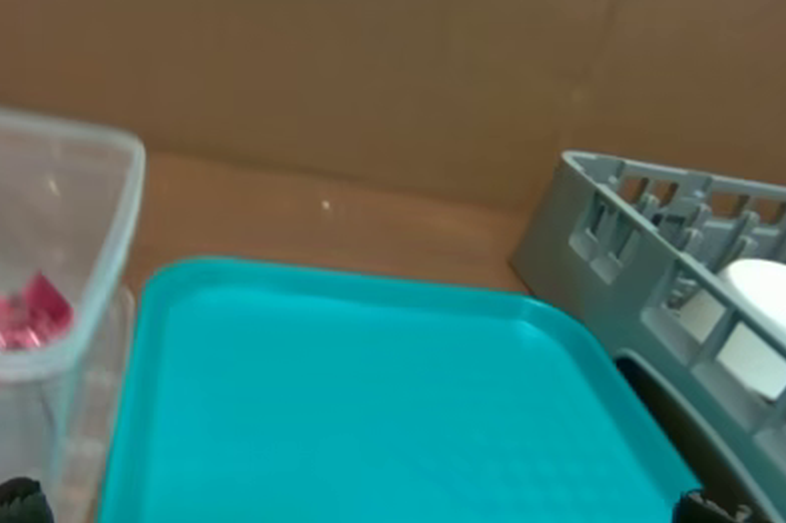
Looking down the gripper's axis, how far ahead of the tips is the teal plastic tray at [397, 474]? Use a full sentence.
Moving straight along its axis, the tool tip reaches the level of the teal plastic tray at [397, 474] after 18.0 cm.
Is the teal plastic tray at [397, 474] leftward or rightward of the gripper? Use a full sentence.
Horizontally, the teal plastic tray at [397, 474] is offset from the gripper to the right.
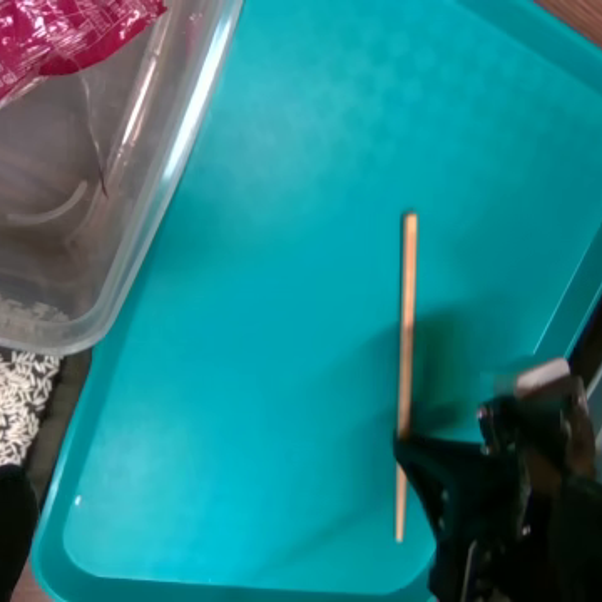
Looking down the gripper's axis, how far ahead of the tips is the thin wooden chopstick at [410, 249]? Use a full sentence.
Moving straight along its axis, the tool tip reaches the level of the thin wooden chopstick at [410, 249] after 23.8 cm.
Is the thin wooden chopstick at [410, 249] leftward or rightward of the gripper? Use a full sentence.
Horizontally, the thin wooden chopstick at [410, 249] is offset from the gripper to the right.
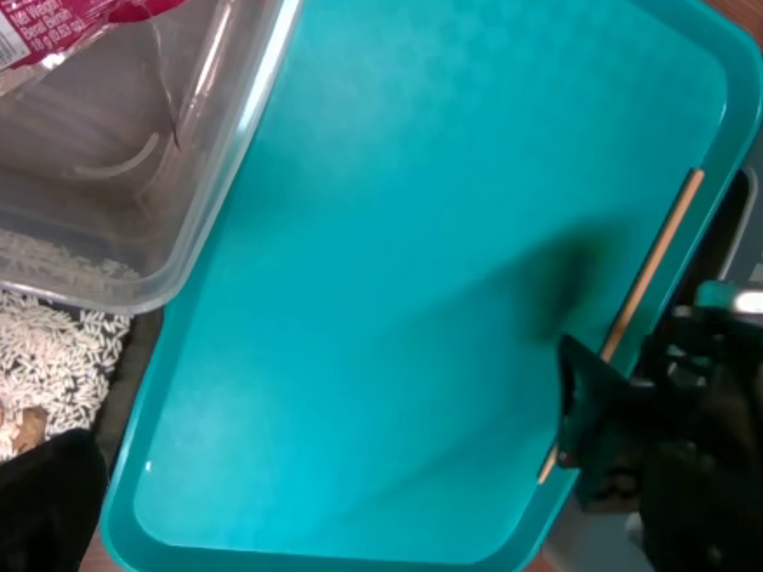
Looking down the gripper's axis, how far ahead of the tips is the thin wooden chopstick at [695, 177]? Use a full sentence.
Moving straight along its axis, the tool tip reaches the level of the thin wooden chopstick at [695, 177] after 27.9 cm.
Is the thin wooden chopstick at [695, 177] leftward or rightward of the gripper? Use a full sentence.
Horizontally, the thin wooden chopstick at [695, 177] is offset from the gripper to the right.
